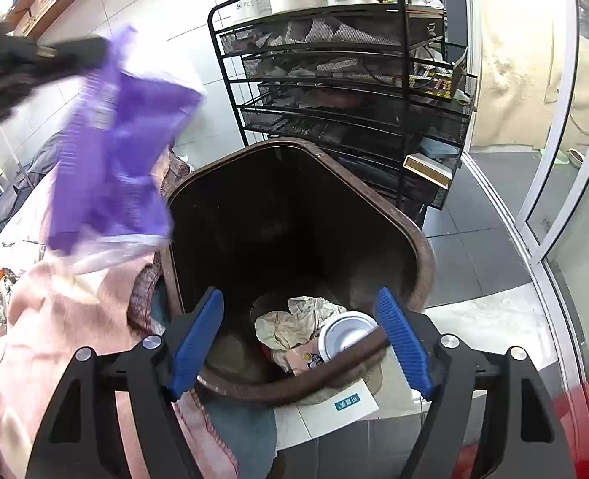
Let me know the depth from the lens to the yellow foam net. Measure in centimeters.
Not in this picture.
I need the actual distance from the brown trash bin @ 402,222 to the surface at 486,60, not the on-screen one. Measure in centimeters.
Approximately 134.5 cm.
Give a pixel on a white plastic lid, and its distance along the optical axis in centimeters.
349,334, 34.8 cm
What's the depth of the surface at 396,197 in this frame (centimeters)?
Approximately 49.7 cm.
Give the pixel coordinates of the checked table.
Can't see any checked table.
